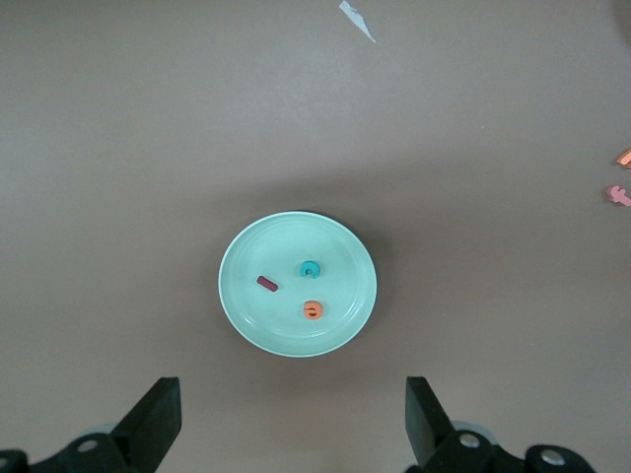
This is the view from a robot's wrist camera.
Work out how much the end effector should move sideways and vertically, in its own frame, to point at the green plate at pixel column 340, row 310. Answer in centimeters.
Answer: In gripper coordinates, pointing the fingers straight at the green plate at pixel column 340, row 310 calls for a shift of 3.9 cm to the right and 6.0 cm down.
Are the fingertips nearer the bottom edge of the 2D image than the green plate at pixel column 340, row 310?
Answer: Yes.
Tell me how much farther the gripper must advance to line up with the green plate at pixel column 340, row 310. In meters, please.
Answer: 0.336 m along the approach axis.
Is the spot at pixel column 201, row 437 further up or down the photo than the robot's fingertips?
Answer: In the photo, the spot at pixel column 201, row 437 appears further down.
